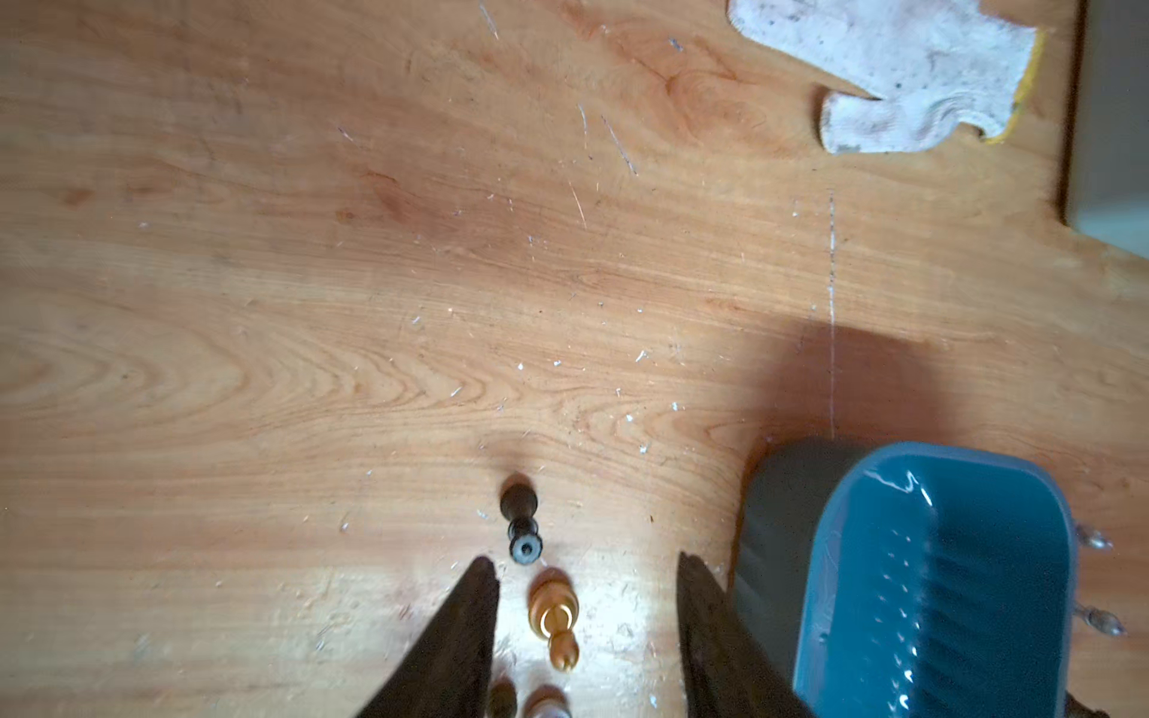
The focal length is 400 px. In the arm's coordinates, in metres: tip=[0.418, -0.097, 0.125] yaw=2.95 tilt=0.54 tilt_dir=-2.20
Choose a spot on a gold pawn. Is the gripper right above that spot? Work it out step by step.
Gold pawn: at (552, 619)
Spot straight below the gripper: (526, 457)
Offset right in the image: about 0.010 m
Offset up in the image: about -0.069 m
Image right, in the arm's axes = (cos(yaw), sin(yaw)) = (cos(2.95), sin(2.95)) = (-0.982, 0.190)
Image up, in the arm's axes = (-sin(yaw), cos(yaw)) = (-0.190, -0.982)
Move = offset right * image right + offset up * image up = 0.010 * (-0.982, 0.190) + (-0.069) * (-0.190, -0.982) = (0.003, 0.070) m
Goal = tip + move = (0.418, -0.097) + (0.003, 0.070) = (0.421, -0.027) m
Length of the move = sqrt(0.003^2 + 0.070^2) = 0.070 m
Lined up (within 0.02 m)? 0.070 >= 0.02, so no
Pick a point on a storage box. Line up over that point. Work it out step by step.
Storage box: at (919, 578)
Spot straight below the gripper: (526, 457)
Offset right in the image: about 0.250 m
Offset up in the image: about -0.088 m
Image right, in the arm's axes = (cos(yaw), sin(yaw)) = (cos(2.95), sin(2.95)) = (-0.982, 0.190)
Image up, in the arm's axes = (-sin(yaw), cos(yaw)) = (-0.190, -0.982)
Move = offset right * image right + offset up * image up = 0.250 * (-0.982, 0.190) + (-0.088) * (-0.190, -0.982) = (-0.229, 0.134) m
Goal = tip + move = (0.418, -0.097) + (-0.229, 0.134) = (0.189, 0.037) m
Length of the move = sqrt((-0.229)^2 + 0.134^2) = 0.265 m
Lined up to begin with (within 0.02 m)? 0.265 >= 0.02, so no
